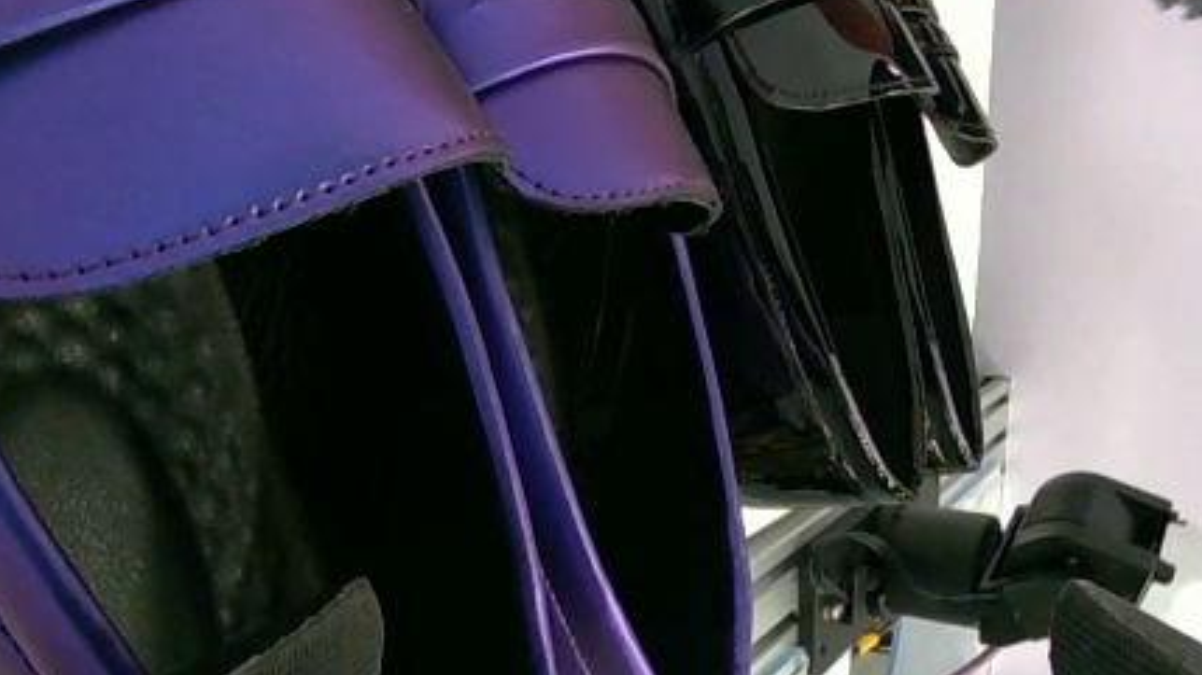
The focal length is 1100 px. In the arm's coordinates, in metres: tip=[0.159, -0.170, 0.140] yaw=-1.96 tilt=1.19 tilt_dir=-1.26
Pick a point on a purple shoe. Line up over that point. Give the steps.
Purple shoe: pixel (570, 245)
Where the gripper would land: (229, 508)
Error right in the picture: about 0.095 m
Error up in the picture: about 0.041 m
Picture right, in the arm's axes = (cos(yaw), sin(yaw)) = (cos(-1.96), sin(-1.96)) = (-0.379, -0.925)
Picture up, in the arm's axes = (-sin(yaw), cos(yaw)) = (0.925, -0.379)
Move = error right * picture right + error up * picture up = 0.095 * (-0.379, -0.925) + 0.041 * (0.925, -0.379) = (0.002, -0.103) m
Goal = tip + move = (0.159, -0.170) + (0.002, -0.103) = (0.161, -0.273) m
Length of the move = sqrt(0.002^2 + (-0.103)^2) = 0.103 m
Lined up before the move (within 0.02 m)? 0.103 >= 0.02, so no
